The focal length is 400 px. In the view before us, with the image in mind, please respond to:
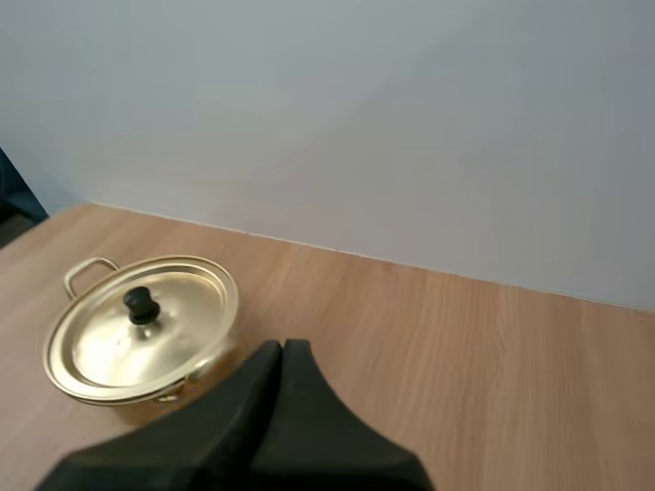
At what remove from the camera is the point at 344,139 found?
0.42 m

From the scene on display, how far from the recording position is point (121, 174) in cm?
58.8

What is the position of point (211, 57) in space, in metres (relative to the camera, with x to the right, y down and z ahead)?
(-0.124, -0.200, 0.411)

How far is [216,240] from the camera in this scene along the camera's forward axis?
561 millimetres

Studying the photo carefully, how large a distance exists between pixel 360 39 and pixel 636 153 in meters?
0.25

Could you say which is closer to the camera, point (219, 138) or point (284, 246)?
point (219, 138)

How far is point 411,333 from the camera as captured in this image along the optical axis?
41.4cm

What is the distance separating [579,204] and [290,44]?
1.022ft

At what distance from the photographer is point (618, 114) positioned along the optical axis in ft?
1.03

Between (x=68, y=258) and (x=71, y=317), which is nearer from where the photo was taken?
(x=71, y=317)

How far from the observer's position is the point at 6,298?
49.8 cm

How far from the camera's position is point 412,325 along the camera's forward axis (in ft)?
1.39

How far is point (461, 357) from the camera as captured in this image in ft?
1.27

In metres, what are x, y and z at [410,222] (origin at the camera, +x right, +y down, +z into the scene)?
(0.092, -0.031, 0.454)

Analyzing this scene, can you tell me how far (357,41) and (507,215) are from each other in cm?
22.4

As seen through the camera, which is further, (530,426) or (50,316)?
(50,316)

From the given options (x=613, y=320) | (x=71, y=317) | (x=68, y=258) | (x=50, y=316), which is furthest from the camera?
(x=68, y=258)

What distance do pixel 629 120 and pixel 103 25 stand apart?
1.710ft

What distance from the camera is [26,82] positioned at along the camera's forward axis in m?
0.53

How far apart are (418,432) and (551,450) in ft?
0.34

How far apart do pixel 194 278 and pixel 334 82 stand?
0.783 ft

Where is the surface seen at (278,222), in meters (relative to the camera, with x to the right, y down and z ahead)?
(-0.068, -0.036, 0.532)

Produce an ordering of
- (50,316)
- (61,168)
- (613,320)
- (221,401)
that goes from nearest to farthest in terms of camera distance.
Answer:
(221,401), (613,320), (50,316), (61,168)
